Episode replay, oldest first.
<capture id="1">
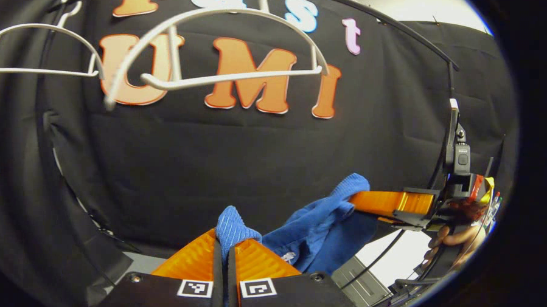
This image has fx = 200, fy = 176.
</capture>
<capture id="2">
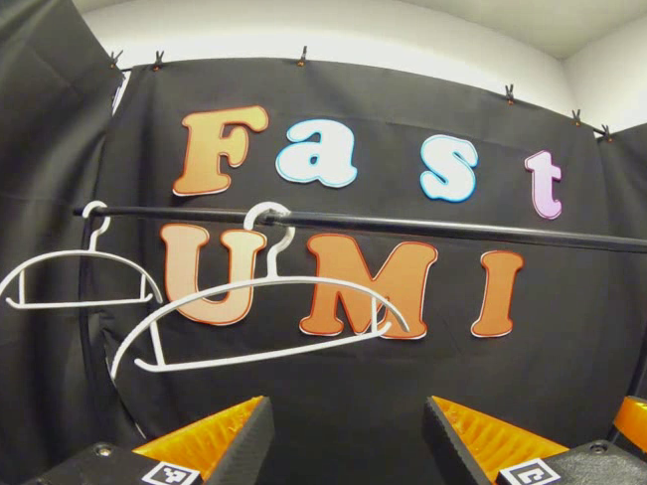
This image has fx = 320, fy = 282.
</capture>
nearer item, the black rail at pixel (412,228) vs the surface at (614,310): The black rail at pixel (412,228)
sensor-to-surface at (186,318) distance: 835 mm
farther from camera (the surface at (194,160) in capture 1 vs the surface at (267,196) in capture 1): The surface at (267,196) in capture 1
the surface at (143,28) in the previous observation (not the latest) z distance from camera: 415 mm
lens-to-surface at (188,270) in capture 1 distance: 78 mm
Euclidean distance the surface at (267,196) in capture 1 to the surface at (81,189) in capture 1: 917 mm
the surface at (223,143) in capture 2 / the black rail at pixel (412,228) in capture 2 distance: 720 mm
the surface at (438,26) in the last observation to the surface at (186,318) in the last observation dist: 1763 mm
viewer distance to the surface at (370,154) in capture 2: 835 mm
